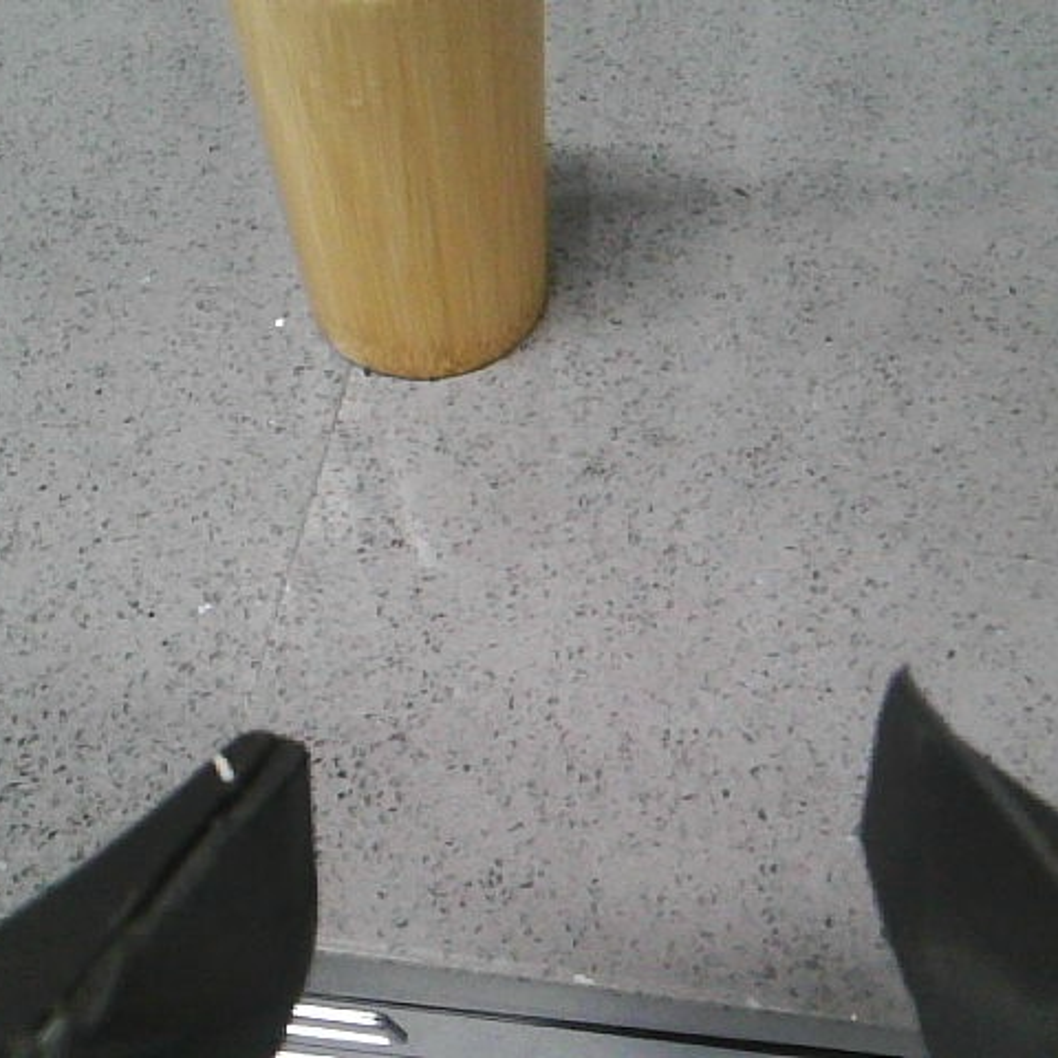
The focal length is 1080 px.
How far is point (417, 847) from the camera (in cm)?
26.9
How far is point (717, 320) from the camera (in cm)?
36.5
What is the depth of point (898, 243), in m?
0.383
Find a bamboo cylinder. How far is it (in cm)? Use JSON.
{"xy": [400, 104], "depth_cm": 26.6}
